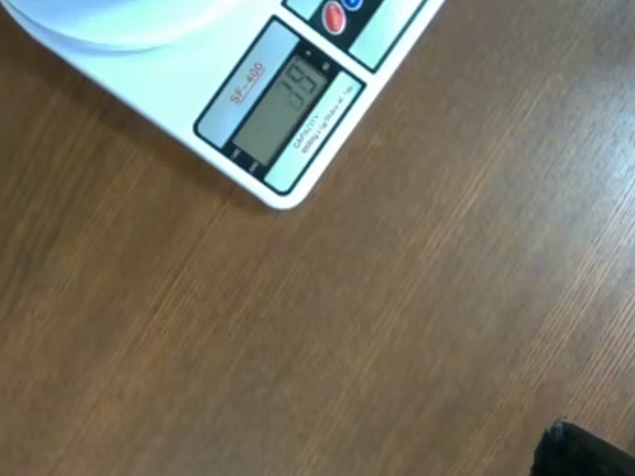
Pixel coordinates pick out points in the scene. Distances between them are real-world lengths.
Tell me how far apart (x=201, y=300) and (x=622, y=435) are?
220 mm

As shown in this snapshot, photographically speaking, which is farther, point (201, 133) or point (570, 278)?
point (570, 278)

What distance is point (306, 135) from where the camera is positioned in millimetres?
292

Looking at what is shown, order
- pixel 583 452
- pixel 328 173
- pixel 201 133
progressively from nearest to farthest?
pixel 583 452, pixel 201 133, pixel 328 173

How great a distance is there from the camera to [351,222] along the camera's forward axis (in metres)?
0.309

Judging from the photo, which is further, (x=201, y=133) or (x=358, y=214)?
(x=358, y=214)

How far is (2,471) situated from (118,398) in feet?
0.227

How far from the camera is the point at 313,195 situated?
0.308 m

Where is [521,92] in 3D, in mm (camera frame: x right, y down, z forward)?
(103, -74, 318)

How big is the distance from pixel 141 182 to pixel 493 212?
0.584 feet

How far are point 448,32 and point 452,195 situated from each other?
0.274 feet

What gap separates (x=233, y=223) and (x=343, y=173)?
0.061 m

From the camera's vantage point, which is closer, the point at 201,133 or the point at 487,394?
the point at 201,133

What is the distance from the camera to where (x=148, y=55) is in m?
0.280

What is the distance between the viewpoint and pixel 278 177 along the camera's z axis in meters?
0.290

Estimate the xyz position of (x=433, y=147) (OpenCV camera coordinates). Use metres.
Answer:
(0.058, -0.046, 0.313)

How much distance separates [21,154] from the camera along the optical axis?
297 millimetres

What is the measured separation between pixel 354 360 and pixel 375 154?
10.4cm

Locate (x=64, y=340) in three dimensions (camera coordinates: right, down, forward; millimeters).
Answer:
(-127, 51, 295)

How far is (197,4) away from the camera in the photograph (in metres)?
0.272

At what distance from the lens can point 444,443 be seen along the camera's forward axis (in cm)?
30.8

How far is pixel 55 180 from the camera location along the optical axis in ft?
0.978

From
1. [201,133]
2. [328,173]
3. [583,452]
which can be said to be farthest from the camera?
[328,173]
